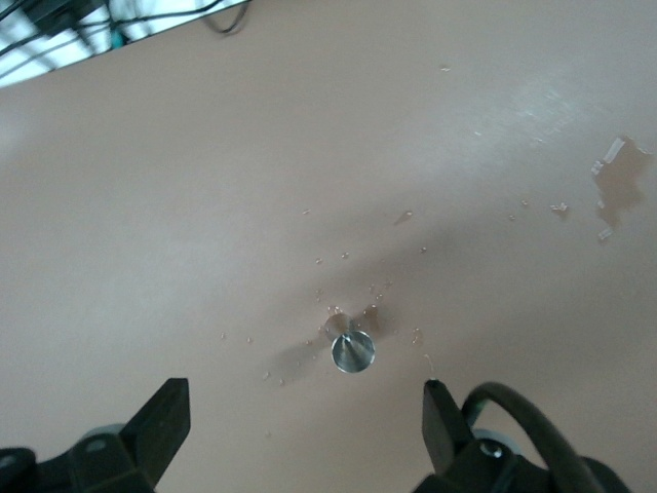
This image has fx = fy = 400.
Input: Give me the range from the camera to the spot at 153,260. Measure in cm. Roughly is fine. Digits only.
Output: 52
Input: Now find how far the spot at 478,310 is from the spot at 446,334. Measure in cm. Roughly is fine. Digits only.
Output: 6
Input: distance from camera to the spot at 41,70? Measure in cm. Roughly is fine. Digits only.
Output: 50
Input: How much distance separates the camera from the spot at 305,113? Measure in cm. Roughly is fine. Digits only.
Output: 54
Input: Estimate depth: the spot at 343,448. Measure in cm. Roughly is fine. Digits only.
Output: 55
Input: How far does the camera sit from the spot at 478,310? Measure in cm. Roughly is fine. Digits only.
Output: 57
